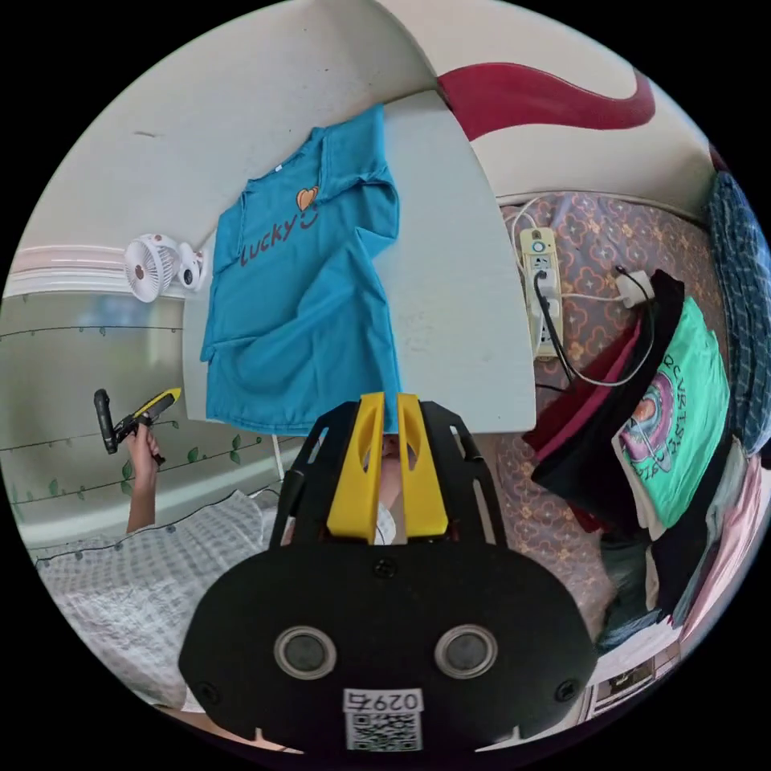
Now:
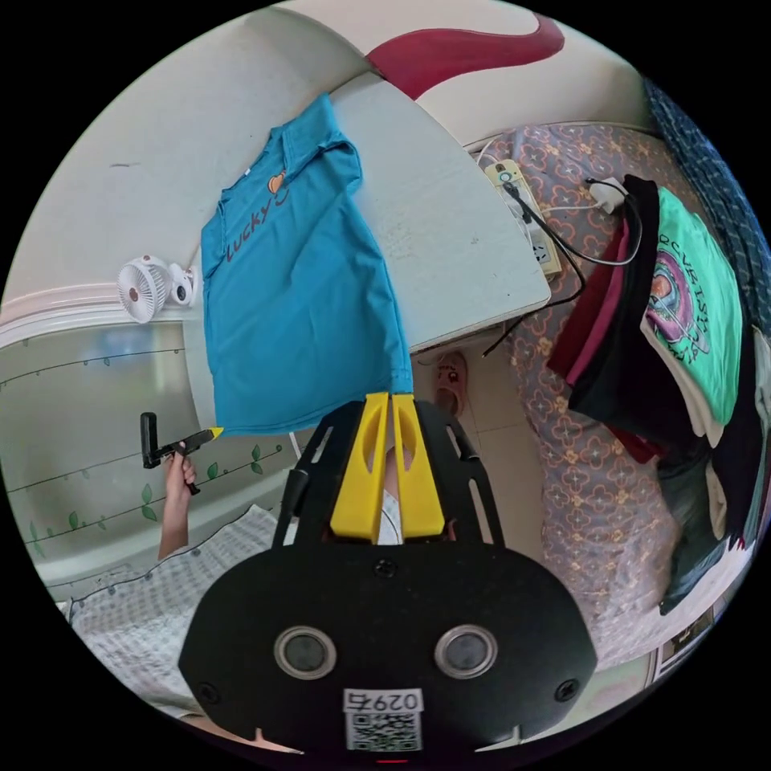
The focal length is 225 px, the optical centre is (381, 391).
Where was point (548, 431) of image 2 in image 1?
[510, 486]
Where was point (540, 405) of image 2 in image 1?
[508, 463]
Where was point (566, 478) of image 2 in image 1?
[518, 528]
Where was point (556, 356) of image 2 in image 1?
[532, 433]
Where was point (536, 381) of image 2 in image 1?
[510, 442]
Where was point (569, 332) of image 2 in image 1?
[551, 414]
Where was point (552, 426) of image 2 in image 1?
[515, 483]
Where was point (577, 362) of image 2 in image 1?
[550, 443]
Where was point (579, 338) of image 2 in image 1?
[558, 422]
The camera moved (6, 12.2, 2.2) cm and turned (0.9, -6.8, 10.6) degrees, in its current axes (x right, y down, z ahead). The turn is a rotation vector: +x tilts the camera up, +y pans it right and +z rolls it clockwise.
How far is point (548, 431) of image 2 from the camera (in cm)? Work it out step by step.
Same point in image 1: (510, 486)
Lens distortion: too large to triangulate
Depth by eye ≈ 58.2 cm
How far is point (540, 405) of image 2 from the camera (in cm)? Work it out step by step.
Same point in image 1: (508, 463)
Lens distortion: too large to triangulate
Depth by eye ≈ 58.8 cm
